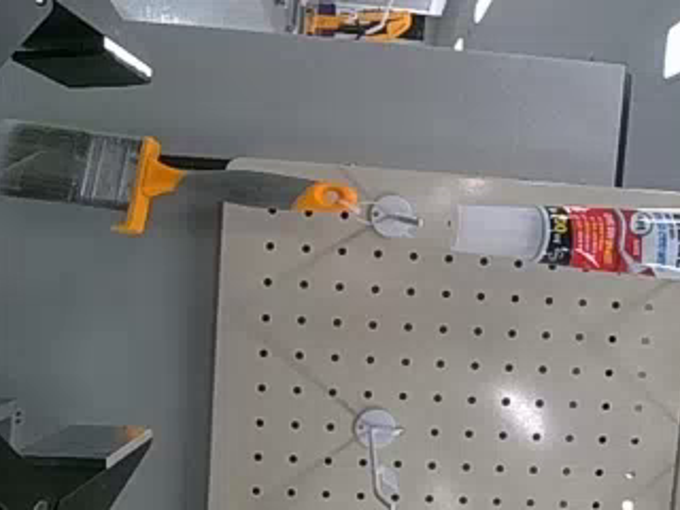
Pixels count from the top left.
Could you estimate how far pixel (58, 400) is from the camera, in centimetres?

41.0 centimetres

How far are pixel (275, 387) and pixel (379, 109) from each other, in centimetres?

24.6 centimetres

How far from the camera would you say pixel (275, 387) is, in centimetres?

37.8 centimetres

Is it more than 30 centimetres from the camera to pixel (213, 334)? (Y/N)

Y

